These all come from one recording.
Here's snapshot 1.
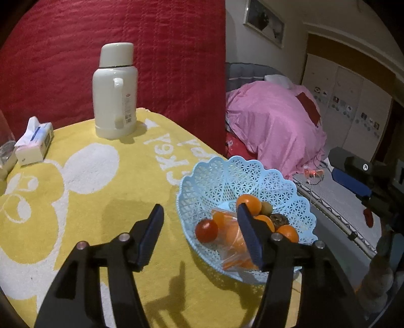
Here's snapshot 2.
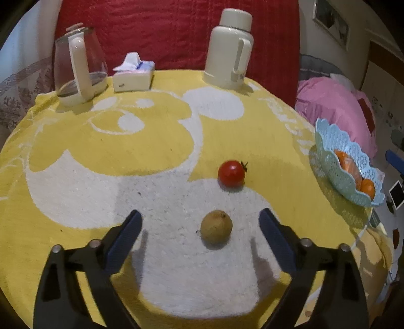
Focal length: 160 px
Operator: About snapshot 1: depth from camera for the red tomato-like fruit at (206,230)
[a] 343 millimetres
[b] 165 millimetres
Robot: [b] 165 millimetres
